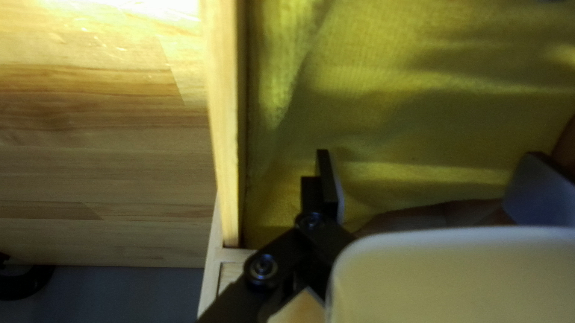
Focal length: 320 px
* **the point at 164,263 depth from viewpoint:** 488 mm
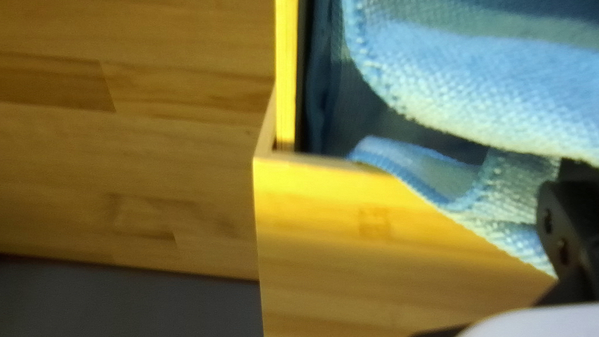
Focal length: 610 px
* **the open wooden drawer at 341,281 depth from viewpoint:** 255 mm
